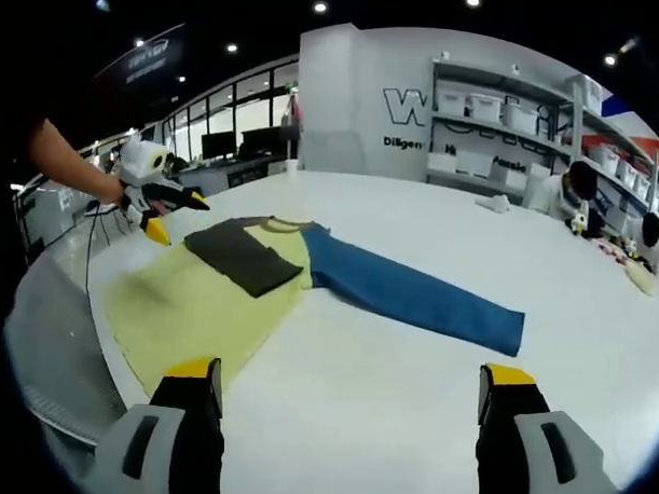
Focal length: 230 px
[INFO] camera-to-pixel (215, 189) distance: 2.29 m
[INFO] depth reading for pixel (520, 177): 1.50 m
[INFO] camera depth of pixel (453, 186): 2.19 m
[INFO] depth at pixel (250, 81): 3.35 m
